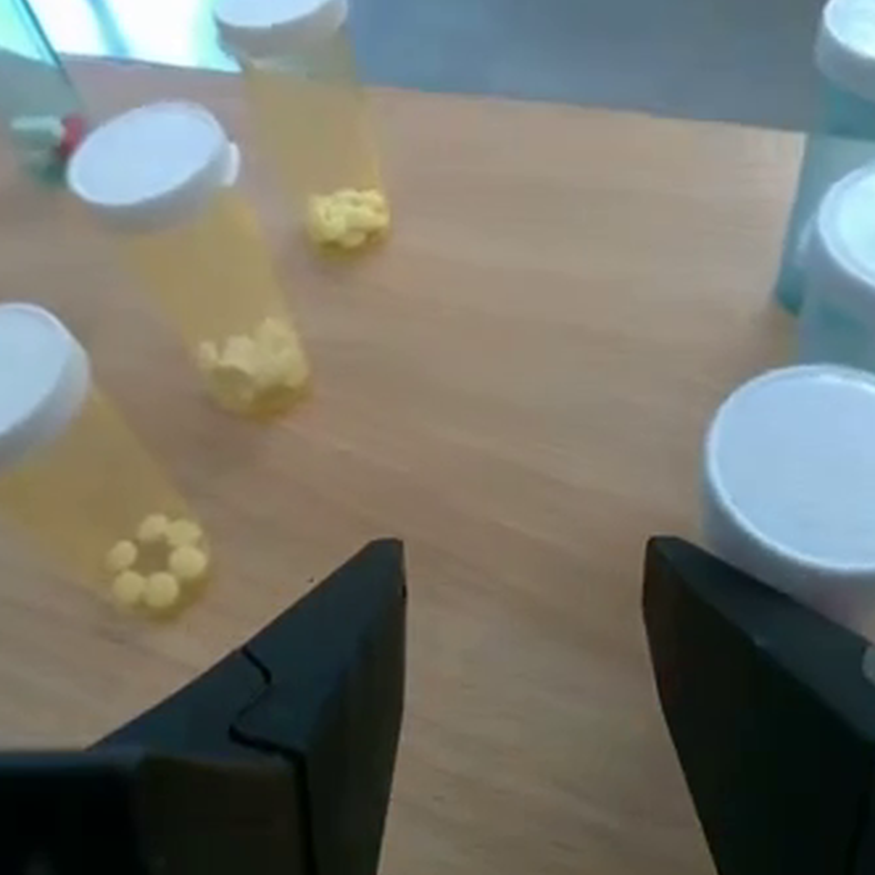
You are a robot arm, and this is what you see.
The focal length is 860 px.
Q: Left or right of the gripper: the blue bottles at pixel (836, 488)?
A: right
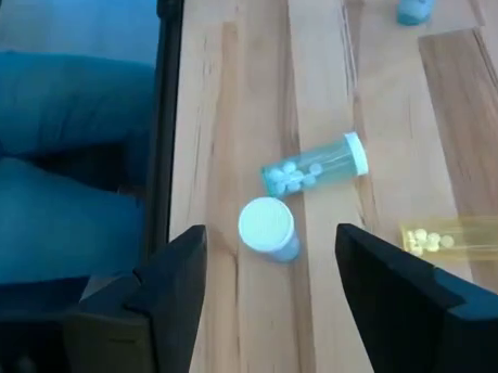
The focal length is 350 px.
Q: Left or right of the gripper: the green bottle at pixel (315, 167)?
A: right
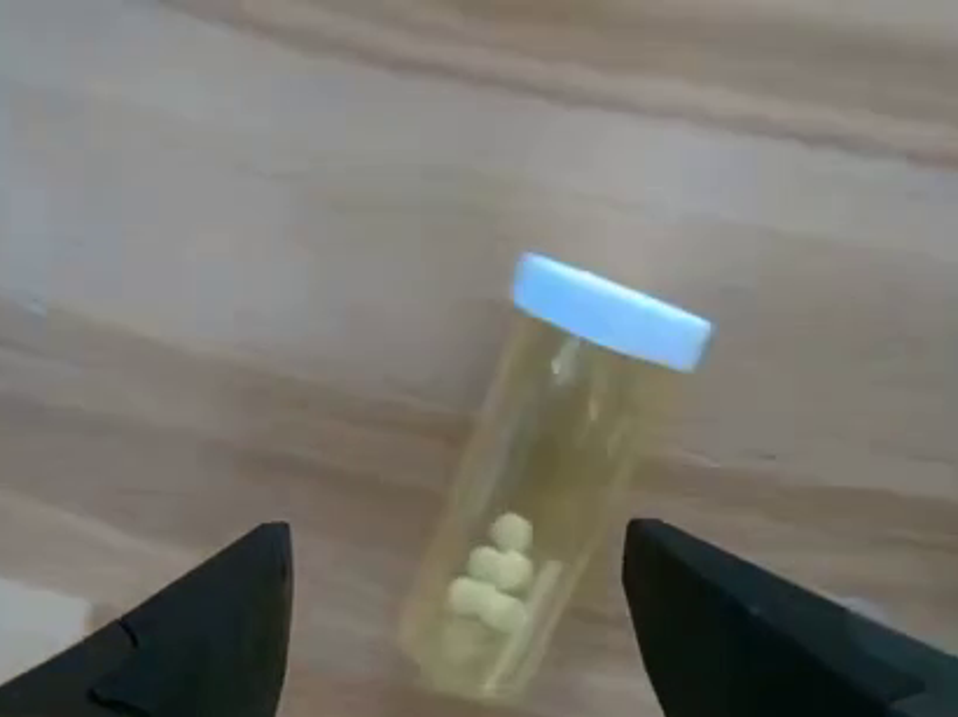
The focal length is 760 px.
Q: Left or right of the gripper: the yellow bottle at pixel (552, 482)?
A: right
